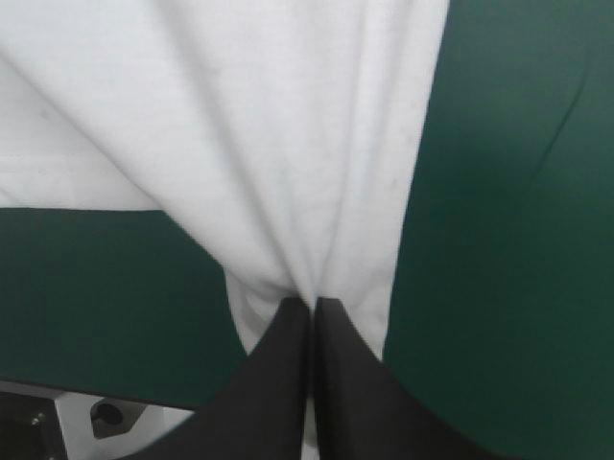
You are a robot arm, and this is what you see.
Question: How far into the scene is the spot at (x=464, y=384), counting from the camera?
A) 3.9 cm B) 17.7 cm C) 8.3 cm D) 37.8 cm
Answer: B

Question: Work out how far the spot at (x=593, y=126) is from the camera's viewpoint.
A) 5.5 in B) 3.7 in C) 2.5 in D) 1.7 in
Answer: A

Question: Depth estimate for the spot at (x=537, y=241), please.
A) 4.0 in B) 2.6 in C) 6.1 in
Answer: C

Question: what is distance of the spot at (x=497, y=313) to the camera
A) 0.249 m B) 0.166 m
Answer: B

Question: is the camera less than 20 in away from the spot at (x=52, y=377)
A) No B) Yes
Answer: B

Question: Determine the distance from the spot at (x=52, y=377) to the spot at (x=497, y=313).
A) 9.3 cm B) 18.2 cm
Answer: B

